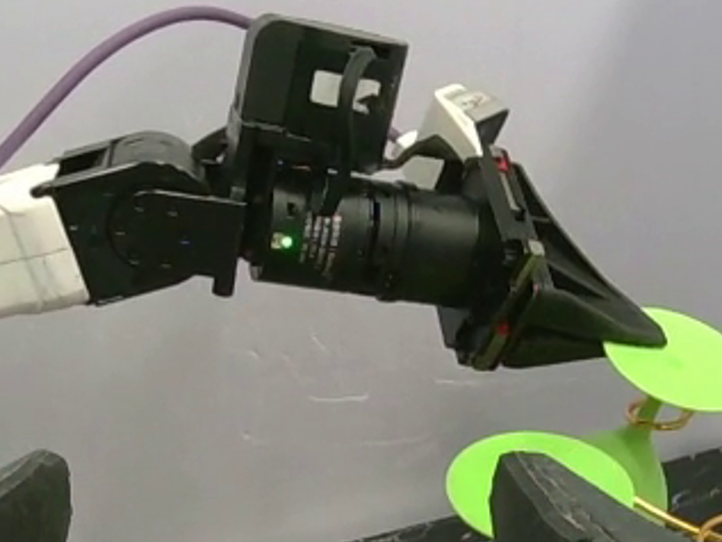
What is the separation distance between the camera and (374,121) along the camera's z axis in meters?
0.401

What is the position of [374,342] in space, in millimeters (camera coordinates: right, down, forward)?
(12, 69, 846)

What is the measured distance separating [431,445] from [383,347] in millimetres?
129

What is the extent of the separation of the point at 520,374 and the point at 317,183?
556 mm

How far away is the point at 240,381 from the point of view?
81.3 cm

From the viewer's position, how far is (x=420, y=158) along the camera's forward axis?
1.637 ft

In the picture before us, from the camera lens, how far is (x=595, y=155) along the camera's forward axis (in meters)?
0.859

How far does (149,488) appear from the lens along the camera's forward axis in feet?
2.680

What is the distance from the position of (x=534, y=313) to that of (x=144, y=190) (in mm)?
183

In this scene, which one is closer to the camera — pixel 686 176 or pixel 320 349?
pixel 320 349

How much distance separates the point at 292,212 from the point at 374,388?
1.576 ft

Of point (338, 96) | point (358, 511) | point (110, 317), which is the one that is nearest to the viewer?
point (338, 96)

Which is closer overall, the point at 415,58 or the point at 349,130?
the point at 349,130

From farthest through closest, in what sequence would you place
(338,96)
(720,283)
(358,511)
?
(720,283)
(358,511)
(338,96)

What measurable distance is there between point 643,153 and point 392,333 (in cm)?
29.4

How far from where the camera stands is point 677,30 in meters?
0.844

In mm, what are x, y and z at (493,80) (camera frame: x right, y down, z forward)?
(113, -162, 801)

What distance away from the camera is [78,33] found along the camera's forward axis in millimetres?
680

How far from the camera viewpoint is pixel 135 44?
69.6cm

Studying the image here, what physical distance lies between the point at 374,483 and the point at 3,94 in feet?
1.640

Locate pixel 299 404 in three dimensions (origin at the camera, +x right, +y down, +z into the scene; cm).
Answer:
(-5.9, 12.7, 84.1)

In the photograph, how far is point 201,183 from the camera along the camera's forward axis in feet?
1.288

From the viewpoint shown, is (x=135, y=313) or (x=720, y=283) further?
(x=720, y=283)
